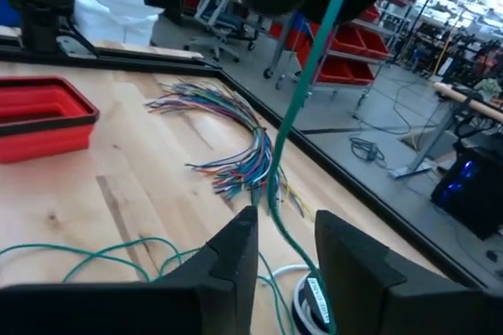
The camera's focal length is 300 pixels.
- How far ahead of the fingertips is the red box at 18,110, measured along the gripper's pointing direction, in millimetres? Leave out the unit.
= 289
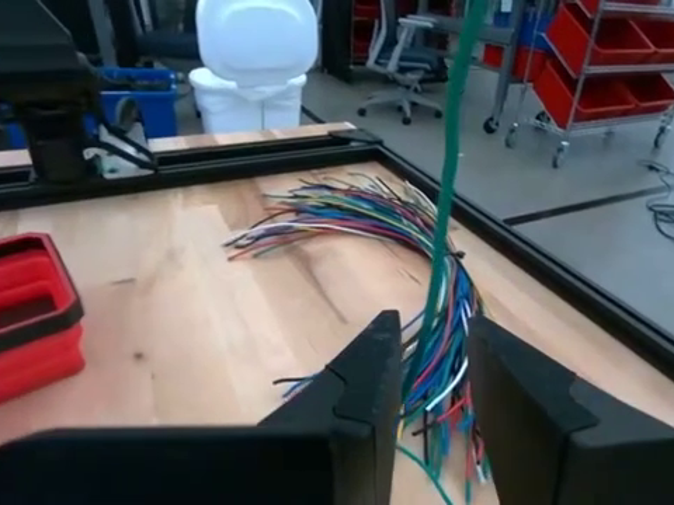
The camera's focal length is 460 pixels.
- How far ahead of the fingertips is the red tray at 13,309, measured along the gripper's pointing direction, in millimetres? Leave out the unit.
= 188
